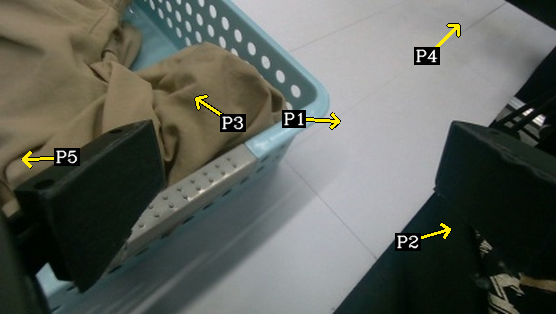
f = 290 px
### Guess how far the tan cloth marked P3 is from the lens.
0.131 m.

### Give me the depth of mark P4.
0.425 m.

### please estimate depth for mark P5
0.121 m.

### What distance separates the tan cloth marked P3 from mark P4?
0.459 m.

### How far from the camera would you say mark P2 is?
0.237 m.

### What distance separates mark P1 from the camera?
0.270 m.

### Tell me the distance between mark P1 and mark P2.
0.132 m.

